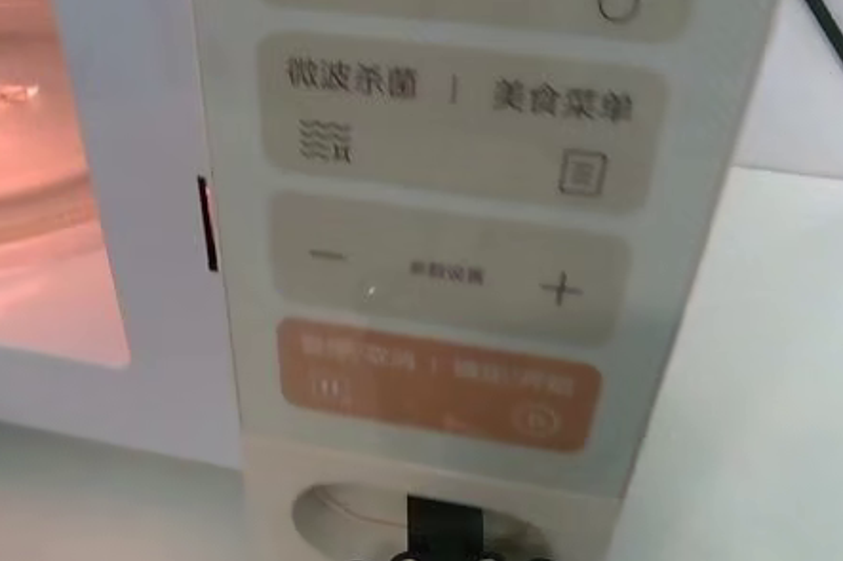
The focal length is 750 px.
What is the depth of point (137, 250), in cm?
13.9
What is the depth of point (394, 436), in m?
0.147
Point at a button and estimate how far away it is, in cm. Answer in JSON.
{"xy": [526, 280], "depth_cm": 12.2}
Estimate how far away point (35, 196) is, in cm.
27.0
